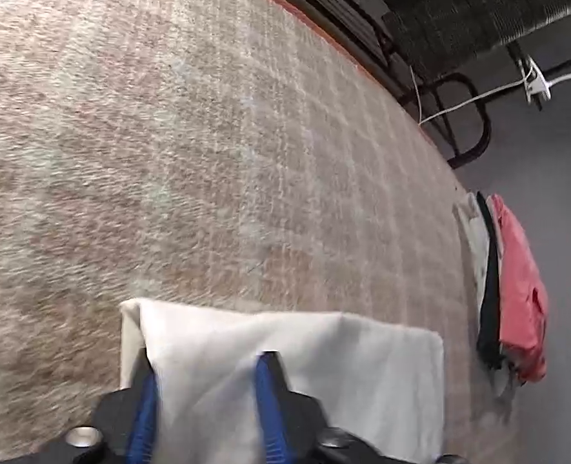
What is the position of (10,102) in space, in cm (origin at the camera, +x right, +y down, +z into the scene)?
(-9.6, -5.0, 11.3)

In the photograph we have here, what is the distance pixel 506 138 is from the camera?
1334 millimetres

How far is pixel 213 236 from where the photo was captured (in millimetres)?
164

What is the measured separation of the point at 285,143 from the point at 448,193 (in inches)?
13.63

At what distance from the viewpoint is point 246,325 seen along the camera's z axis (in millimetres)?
139

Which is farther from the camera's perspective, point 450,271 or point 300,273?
point 450,271

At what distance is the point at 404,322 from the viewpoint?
27.7cm

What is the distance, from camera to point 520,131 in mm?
1297

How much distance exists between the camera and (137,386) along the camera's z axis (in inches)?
3.62

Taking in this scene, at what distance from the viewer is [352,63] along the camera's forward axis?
0.392 meters

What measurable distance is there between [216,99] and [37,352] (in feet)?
0.497

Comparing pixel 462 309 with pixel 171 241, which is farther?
pixel 462 309

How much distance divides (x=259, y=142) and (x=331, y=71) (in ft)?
0.544

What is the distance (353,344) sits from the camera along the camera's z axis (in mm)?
184

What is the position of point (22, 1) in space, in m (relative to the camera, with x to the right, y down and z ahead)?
(-0.110, -0.109, 0.127)

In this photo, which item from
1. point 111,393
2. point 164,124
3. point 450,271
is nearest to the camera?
point 111,393

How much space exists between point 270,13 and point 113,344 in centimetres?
28.5

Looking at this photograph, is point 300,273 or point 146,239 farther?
point 300,273

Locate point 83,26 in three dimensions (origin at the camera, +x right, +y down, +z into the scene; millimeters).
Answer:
(-87, -98, 148)

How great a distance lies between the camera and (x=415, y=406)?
0.217m

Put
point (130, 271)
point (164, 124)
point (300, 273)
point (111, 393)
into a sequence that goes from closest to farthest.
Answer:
1. point (111, 393)
2. point (130, 271)
3. point (164, 124)
4. point (300, 273)

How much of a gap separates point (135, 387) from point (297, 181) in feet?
0.523
